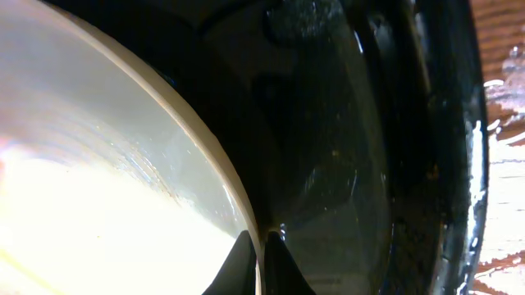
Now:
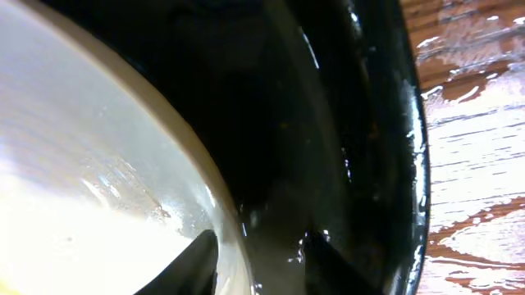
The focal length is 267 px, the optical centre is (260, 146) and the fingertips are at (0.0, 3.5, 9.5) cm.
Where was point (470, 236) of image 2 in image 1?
[509, 275]
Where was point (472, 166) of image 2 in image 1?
[513, 209]
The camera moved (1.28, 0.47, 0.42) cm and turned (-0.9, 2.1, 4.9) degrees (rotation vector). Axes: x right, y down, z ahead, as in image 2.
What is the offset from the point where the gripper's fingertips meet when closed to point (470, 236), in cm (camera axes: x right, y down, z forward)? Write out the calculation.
Same point in image 1: (509, 275)
Lens distortion: small
Corrected for the turn = (509, 275) rotated by (0.9, -2.1, -4.9) degrees = (499, 245)
Shift in x = 499 - 470 = 29 px
Pixels from centre = 499 - 260 = 239 px
Depth = (focal length * move right - pixels from centre * move ahead) / shift = (267 * 1.28 - 239 * 0.42) / 29 = (341.76 - 100.38) / 29 = 241.38 / 29 = 8.3 cm
Right of the camera = (x - centre x) * depth / focal length = (470 - 260) * 8.3 / 267 = 6.5 cm
Down from the camera = (y - centre y) * depth / focal length = (236 - 146) * 8.3 / 267 = 2.8 cm
From the fingertips = (right, down, depth) - fingertips = (6.5, 2.8, 8.3) - (0.0, 3.5, 9.5) = (6.5, -0.7, -1.2) cm
Would closing now pinch that exact spot? no
